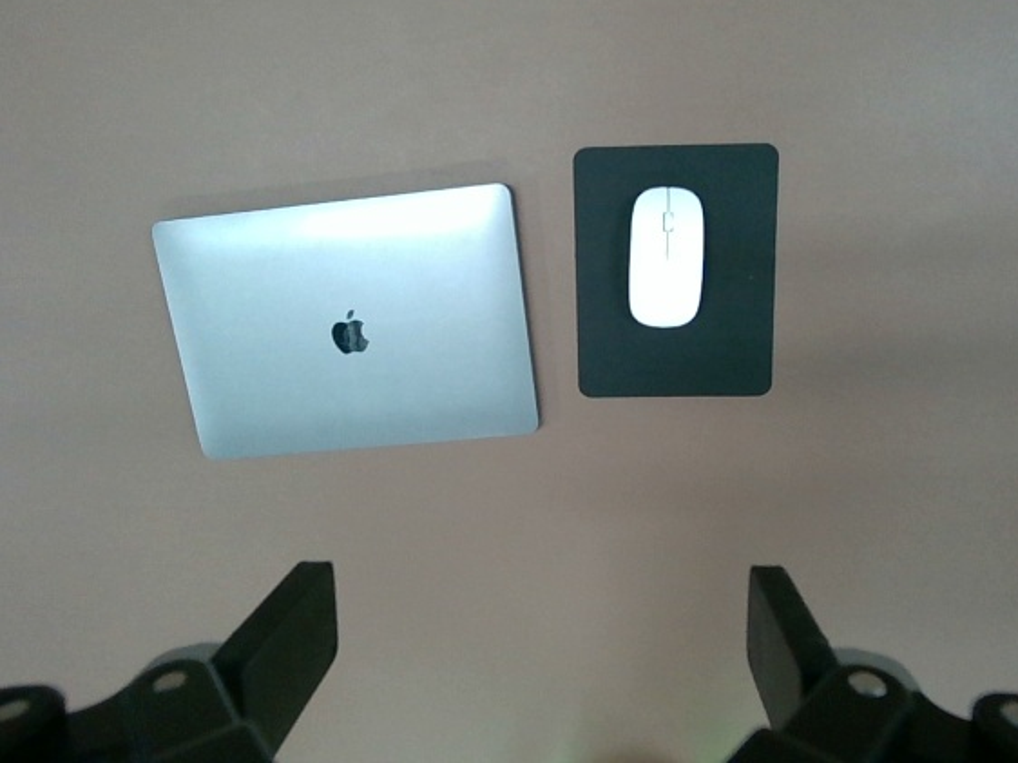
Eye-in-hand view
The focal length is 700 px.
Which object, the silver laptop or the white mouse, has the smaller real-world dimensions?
the white mouse
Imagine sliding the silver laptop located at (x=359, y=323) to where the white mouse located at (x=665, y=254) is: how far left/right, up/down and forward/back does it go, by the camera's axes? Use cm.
right: 25.3 centimetres, then up: 5.4 centimetres, then back: 3.7 centimetres
